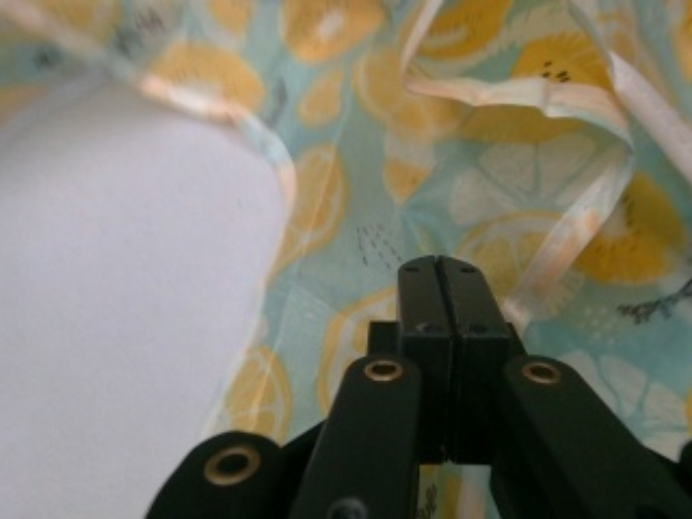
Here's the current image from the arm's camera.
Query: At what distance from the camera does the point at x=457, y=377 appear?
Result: Approximately 0.074 m.
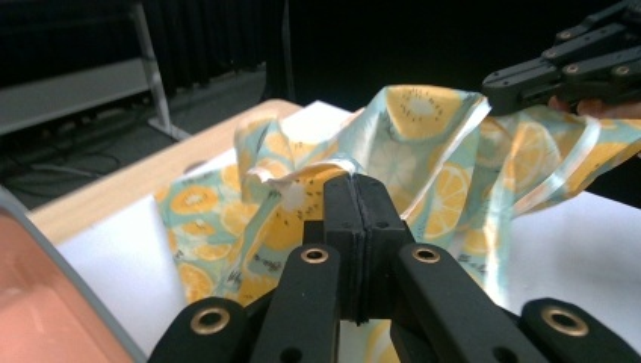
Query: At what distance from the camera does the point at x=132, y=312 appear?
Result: Approximately 0.263 m.
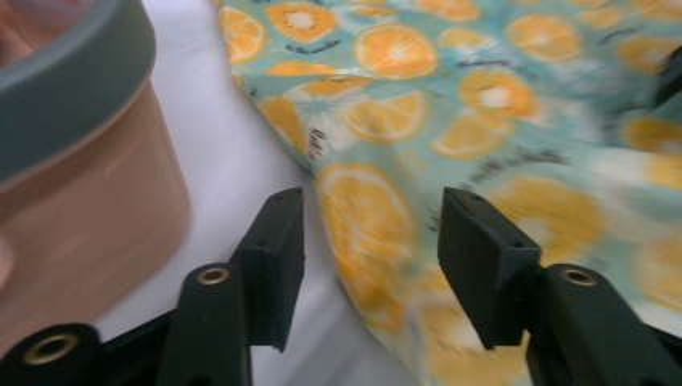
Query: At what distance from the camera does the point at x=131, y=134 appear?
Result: Approximately 0.083 m.
